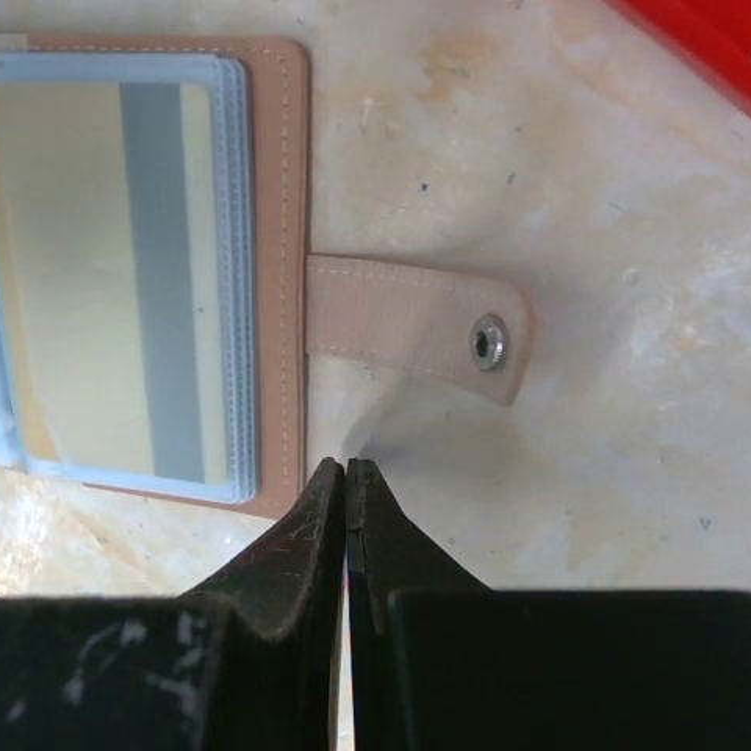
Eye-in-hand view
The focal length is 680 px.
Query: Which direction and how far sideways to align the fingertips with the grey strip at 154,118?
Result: 38 millimetres left
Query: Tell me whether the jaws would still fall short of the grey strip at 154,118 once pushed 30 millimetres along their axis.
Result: yes
